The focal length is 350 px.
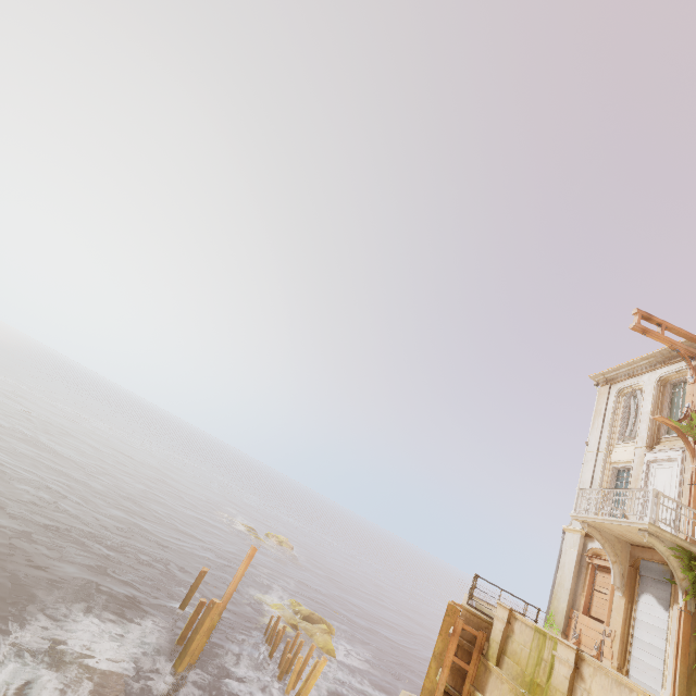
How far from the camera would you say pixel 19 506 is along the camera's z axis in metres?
23.5

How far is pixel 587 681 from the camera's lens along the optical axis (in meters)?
7.97

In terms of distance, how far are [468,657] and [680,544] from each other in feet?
24.4

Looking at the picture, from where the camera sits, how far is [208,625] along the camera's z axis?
15.7 meters

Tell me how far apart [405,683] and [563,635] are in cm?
2237

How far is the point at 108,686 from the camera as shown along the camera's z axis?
1270cm

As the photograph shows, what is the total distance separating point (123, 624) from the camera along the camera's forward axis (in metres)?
17.5

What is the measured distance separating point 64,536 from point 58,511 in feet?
13.8

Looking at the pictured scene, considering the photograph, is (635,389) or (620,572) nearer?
(620,572)

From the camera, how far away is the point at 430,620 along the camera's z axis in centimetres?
6059

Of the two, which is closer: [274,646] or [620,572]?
[620,572]

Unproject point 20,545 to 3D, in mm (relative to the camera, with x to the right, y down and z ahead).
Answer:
(-18240, 10980, 19359)

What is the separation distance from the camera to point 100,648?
14758mm

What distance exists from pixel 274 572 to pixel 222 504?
28.2m

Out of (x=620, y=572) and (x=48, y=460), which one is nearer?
(x=620, y=572)

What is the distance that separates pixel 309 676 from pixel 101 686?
9.48 m

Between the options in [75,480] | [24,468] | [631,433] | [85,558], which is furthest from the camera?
[75,480]

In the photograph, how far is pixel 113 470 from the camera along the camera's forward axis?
45938 millimetres

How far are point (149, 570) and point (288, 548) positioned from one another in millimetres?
29213

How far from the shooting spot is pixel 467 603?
11711 millimetres

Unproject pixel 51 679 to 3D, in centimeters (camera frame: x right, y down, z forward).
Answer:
(-1019, 1138, 1196)

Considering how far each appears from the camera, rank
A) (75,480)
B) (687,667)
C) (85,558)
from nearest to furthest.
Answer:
(687,667) → (85,558) → (75,480)

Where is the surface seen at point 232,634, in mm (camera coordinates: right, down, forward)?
(-7327, 18128, 22016)
